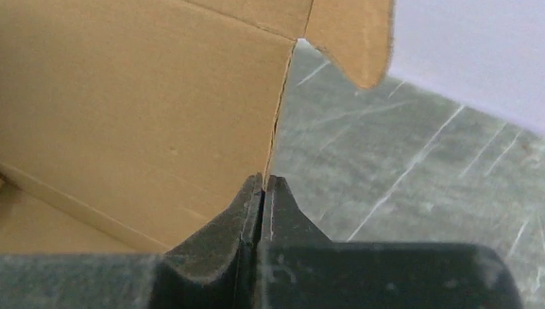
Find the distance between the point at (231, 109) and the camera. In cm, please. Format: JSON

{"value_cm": 18.1}

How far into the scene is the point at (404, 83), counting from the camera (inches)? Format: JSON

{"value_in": 17.8}

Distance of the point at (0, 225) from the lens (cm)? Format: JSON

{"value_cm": 33.1}

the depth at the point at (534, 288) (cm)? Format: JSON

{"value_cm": 34.3}

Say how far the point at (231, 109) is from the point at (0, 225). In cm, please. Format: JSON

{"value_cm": 26.0}

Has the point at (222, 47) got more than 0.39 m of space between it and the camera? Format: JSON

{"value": false}

